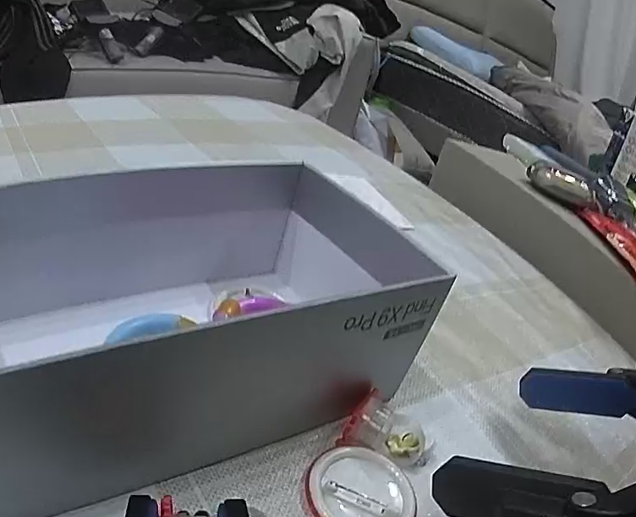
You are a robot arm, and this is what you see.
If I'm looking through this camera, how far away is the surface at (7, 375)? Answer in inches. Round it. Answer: About 4 inches
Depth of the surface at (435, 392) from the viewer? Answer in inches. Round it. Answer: About 9 inches
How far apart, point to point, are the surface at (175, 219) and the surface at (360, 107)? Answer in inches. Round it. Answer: About 59 inches
